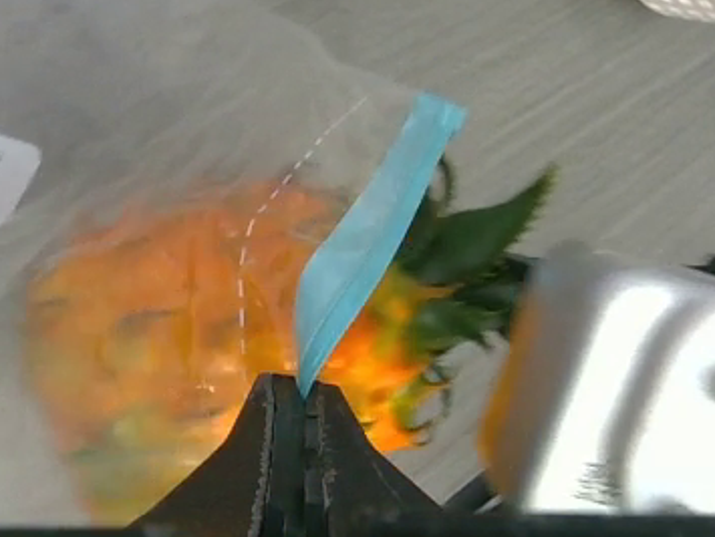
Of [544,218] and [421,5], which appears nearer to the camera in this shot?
[421,5]

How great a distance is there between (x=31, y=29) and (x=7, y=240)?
7.3 cm

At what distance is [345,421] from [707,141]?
1.561 feet

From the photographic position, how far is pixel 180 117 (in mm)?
295

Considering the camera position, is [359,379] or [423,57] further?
[423,57]

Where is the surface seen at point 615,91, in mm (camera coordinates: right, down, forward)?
(146, -100, 458)

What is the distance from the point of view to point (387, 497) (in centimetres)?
8.8

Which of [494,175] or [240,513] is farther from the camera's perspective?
[494,175]

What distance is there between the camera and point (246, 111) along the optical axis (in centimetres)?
31.1

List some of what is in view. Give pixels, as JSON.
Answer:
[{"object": "teal zipper strip", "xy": [367, 236]}]

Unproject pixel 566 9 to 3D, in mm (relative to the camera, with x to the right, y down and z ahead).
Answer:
(109, -136, 422)

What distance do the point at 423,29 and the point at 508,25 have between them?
5.4 cm

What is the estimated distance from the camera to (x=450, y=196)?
0.38 meters

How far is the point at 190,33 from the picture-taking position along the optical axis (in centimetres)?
30.0

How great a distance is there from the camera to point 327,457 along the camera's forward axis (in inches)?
3.98

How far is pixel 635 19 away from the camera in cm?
45.4

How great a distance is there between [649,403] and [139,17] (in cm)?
24.7

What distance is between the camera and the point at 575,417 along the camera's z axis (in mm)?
102
